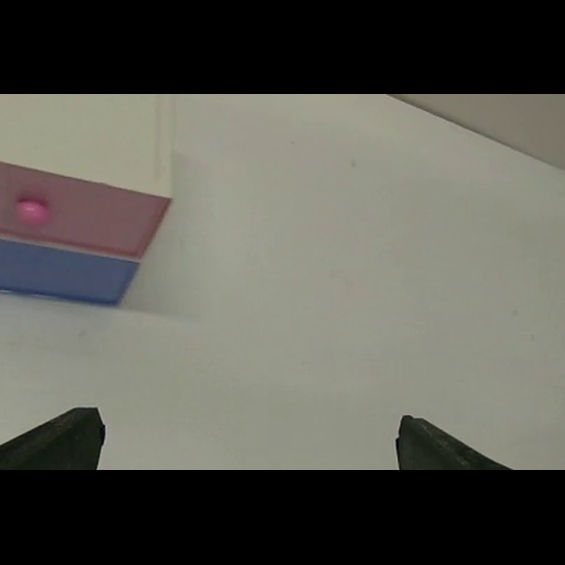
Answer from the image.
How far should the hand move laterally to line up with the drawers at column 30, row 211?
left 5.1 inches
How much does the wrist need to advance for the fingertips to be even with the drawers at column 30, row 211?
~7.1 inches
